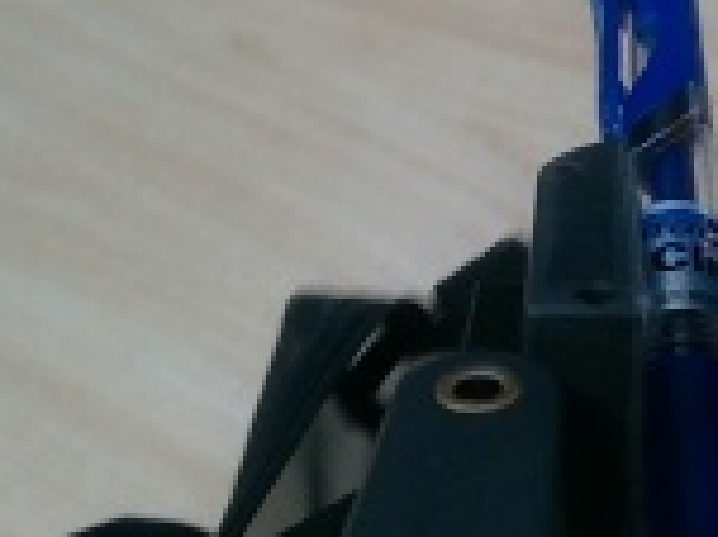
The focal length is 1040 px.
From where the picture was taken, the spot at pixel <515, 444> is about seven centimetres away.
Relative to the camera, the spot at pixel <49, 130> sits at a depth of forty-two centimetres.
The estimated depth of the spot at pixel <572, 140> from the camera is thirty-five centimetres.
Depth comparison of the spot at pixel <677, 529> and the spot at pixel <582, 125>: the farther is the spot at pixel <582, 125>.
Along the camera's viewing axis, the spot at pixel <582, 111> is thirty-five centimetres out.
